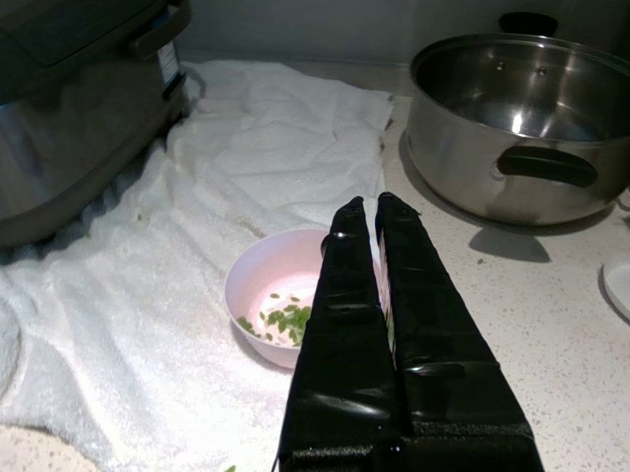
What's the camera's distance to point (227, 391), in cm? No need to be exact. 34 centimetres
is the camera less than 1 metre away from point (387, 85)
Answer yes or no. yes
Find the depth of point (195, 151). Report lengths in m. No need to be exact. 0.54 metres
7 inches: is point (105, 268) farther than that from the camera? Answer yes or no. yes
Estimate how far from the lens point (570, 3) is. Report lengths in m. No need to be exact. 0.58 metres
